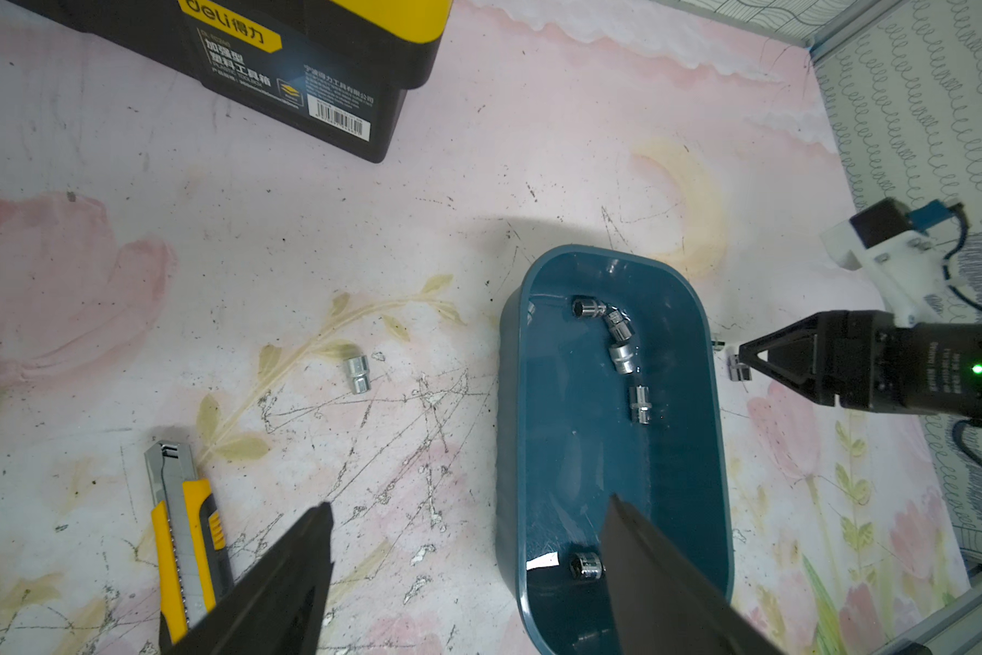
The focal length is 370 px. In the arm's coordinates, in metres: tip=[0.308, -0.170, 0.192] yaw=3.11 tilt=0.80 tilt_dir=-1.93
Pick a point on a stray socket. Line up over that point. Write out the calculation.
Stray socket: pixel (357, 375)
Where the gripper would land: (391, 467)
Gap right in the picture ≈ -0.028 m
Gap up in the picture ≈ 0.056 m
Picture right, in the arm's axes = (cos(yaw), sin(yaw)) = (cos(3.11), sin(3.11)) = (-1.000, 0.032)
Picture up, in the arm's axes = (-sin(yaw), cos(yaw)) = (-0.032, -1.000)
Move = gap right × picture right + gap up × picture up = -0.028 × (-1.000, 0.032) + 0.056 × (-0.032, -1.000) = (0.026, -0.057) m
Target = tip + move = (0.308, -0.170) + (0.026, -0.057) = (0.334, -0.227) m
Length of the move = √(0.026² + (-0.057)²) = 0.063 m
Lined up already (within 0.02 m)? 0.063 ≥ 0.02, so no
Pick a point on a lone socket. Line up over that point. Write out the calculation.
Lone socket: pixel (585, 565)
Where the gripper would land: (391, 467)
Gap right in the picture ≈ 0.141 m
Gap up in the picture ≈ -0.067 m
Picture right, in the arm's axes = (cos(yaw), sin(yaw)) = (cos(3.11), sin(3.11)) = (-1.000, 0.032)
Picture up, in the arm's axes = (-sin(yaw), cos(yaw)) = (-0.032, -1.000)
Move = gap right × picture right + gap up × picture up = 0.141 × (-1.000, 0.032) + (-0.067) × (-0.032, -1.000) = (-0.139, 0.072) m
Target = tip + move = (0.308, -0.170) + (-0.139, 0.072) = (0.169, -0.098) m
Length of the move = √((-0.139)² + 0.072²) = 0.157 m
Lined up already (within 0.02 m)? 0.157 ≥ 0.02, so no
